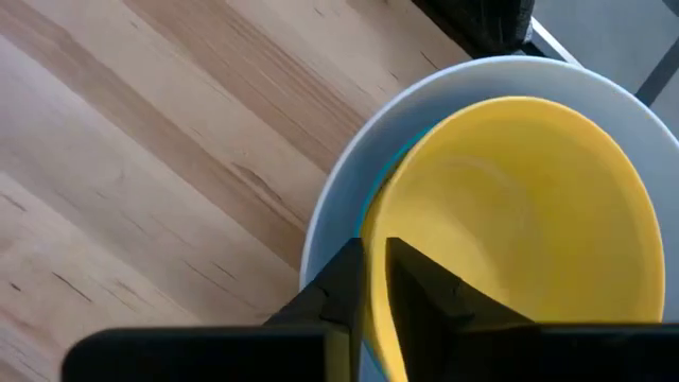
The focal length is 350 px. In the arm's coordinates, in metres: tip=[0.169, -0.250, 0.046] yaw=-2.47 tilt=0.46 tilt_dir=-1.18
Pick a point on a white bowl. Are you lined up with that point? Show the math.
White bowl: at (350, 191)
Where the gripper would land: (350, 240)
Error right in the image ≈ -0.007 m
Error up in the image ≈ 0.020 m
Image right, in the arm's axes = (cos(yaw), sin(yaw)) = (cos(-2.47), sin(-2.47)) = (-0.783, -0.622)
Image up, in the arm's axes = (-sin(yaw), cos(yaw)) = (0.622, -0.783)
Move = error right × image right + error up × image up = -0.007 × (-0.783, -0.622) + 0.020 × (0.622, -0.783) = (0.018, -0.011) m
New position = tip + move = (0.169, -0.250) + (0.018, -0.011) = (0.187, -0.261) m
Length of the move = √(0.018² + (-0.011)²) = 0.021 m
Lined up (within 0.02 m)? 0.021 ≥ 0.02, so no
